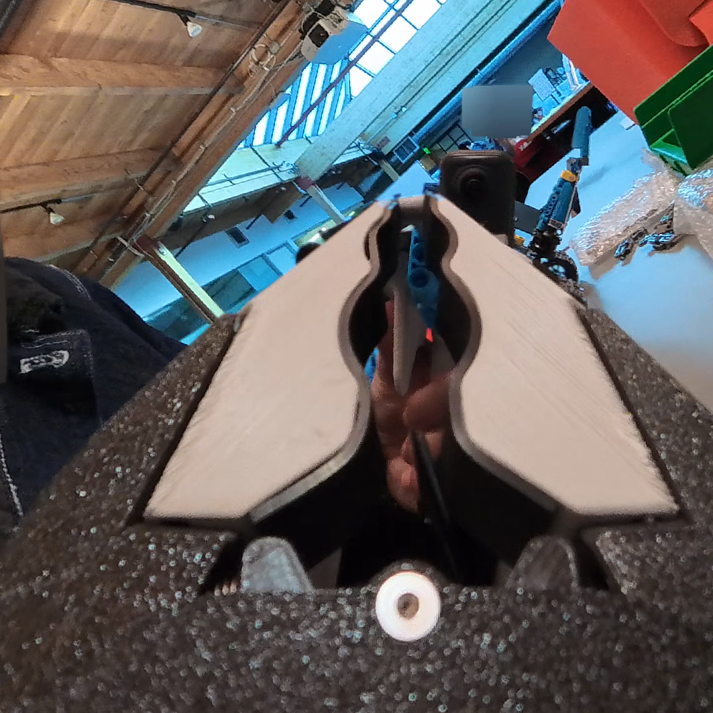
distance from camera to the point at 237,398 (meters): 0.083
the point at 679,292 depth (from camera) (meters): 0.394
depth reading for the point at 582,483 (meters): 0.068
